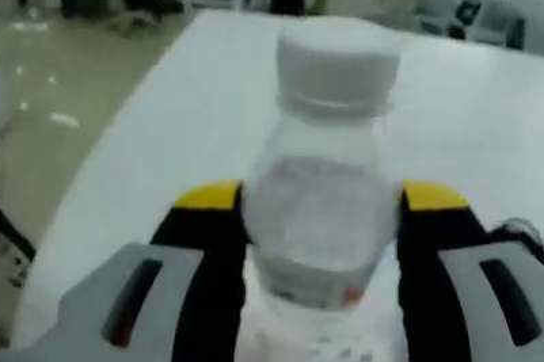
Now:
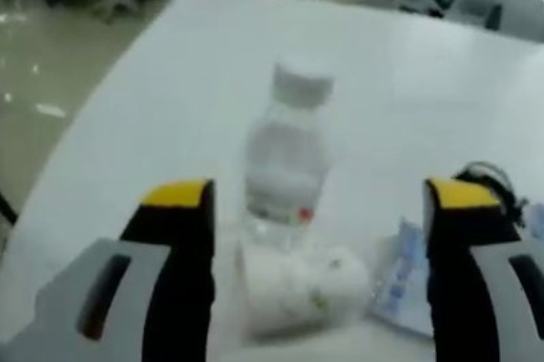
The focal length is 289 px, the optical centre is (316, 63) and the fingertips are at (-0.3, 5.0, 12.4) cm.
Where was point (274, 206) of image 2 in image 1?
[303, 289]
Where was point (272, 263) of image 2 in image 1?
out of view
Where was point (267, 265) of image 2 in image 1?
out of view
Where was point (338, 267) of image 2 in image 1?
[368, 361]
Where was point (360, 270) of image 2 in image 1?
[389, 361]
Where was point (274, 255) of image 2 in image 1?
[299, 351]
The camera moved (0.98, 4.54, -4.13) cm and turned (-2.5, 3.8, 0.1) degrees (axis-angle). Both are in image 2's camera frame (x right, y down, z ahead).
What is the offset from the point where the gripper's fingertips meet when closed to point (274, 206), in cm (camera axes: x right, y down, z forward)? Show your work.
Same point in image 1: (303, 289)
Lens distortion: too large to triangulate
Depth: about 16.4 cm
Right of the camera: about -2.6 cm
Down from the camera: about 9.0 cm
Offset = (right, down, depth) - fingertips = (-2.6, 9.0, 16.4) - (-0.3, 5.0, 12.4) = (-2.3, 4.0, 4.0) cm
If I closed now, would that point be between the fingertips? no
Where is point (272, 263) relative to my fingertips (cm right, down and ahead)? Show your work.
Same point in image 1: out of view, so can't triangulate
Depth: about 14.4 cm
Right of the camera: about -2.7 cm
Down from the camera: about 12.2 cm
Offset = (right, down, depth) - fingertips = (-2.7, 12.2, 14.4) - (-0.3, 5.0, 12.4) = (-2.4, 7.2, 2.0) cm
If I closed now, would that point be between the fingertips? no
